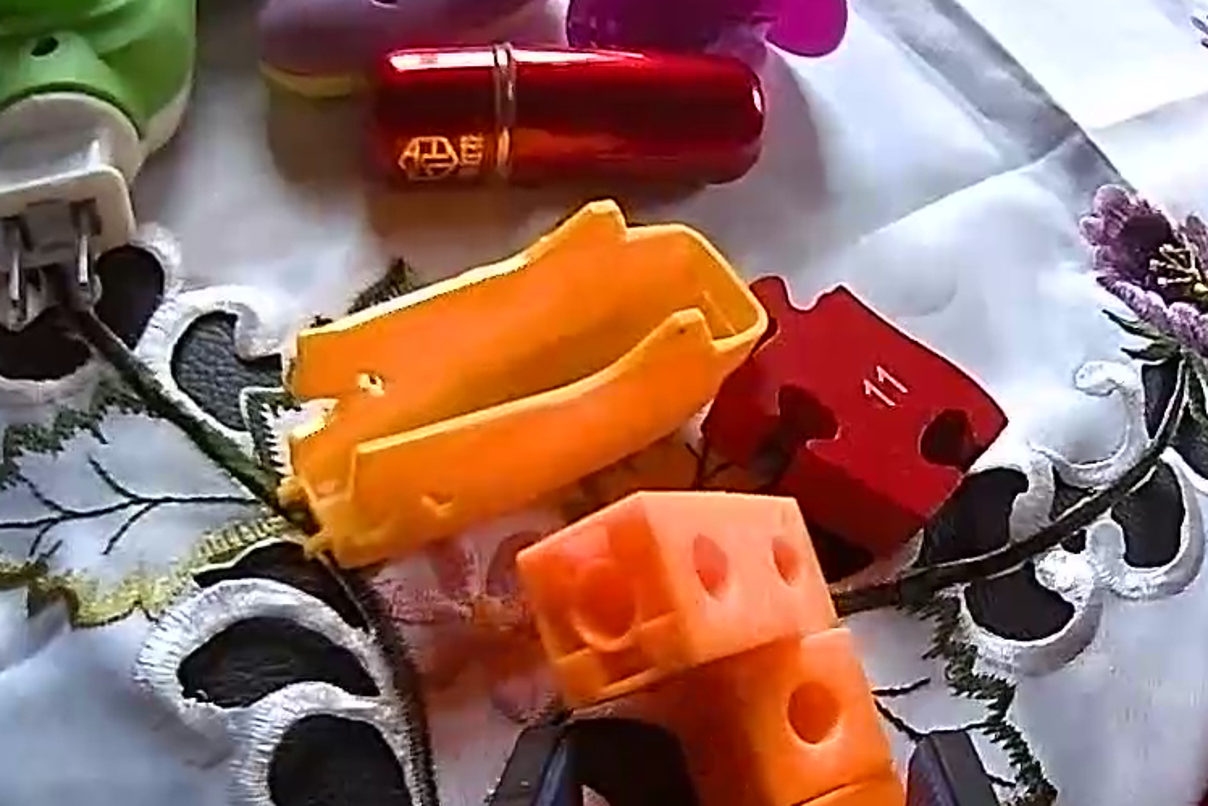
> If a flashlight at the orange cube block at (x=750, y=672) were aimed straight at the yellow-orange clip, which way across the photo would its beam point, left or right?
left
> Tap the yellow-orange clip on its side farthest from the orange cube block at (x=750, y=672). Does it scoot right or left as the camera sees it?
right
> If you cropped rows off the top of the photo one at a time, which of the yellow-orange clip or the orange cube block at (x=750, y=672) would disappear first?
the yellow-orange clip
